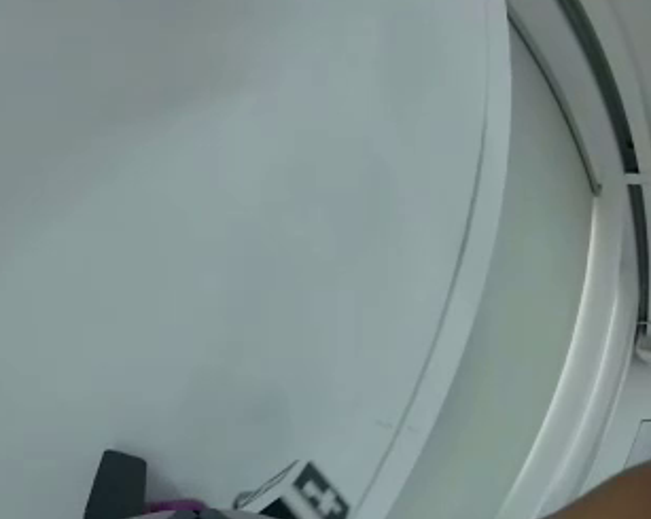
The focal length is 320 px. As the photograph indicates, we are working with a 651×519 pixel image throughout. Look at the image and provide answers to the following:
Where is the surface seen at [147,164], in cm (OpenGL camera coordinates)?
(-14.8, 9.3, -26.0)

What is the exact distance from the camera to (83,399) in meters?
0.207

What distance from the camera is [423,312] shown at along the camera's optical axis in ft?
1.612

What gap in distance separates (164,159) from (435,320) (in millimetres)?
432

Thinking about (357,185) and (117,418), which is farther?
(357,185)

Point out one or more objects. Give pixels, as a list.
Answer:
- faucet (119,484)

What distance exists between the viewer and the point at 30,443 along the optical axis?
0.552ft

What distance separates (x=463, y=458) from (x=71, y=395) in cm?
80.4

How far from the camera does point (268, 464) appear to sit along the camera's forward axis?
329 mm

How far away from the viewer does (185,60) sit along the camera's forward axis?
0.287m

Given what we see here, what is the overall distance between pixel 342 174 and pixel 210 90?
0.552ft

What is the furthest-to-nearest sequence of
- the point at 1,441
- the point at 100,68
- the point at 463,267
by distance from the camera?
the point at 463,267 → the point at 100,68 → the point at 1,441

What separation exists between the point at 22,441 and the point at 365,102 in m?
0.539

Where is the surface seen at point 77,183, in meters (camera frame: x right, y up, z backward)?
(-0.196, 0.079, -0.221)

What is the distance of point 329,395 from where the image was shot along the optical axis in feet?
1.263

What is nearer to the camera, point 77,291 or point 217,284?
point 77,291

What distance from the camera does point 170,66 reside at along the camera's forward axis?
0.278m

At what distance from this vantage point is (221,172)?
30.4 centimetres
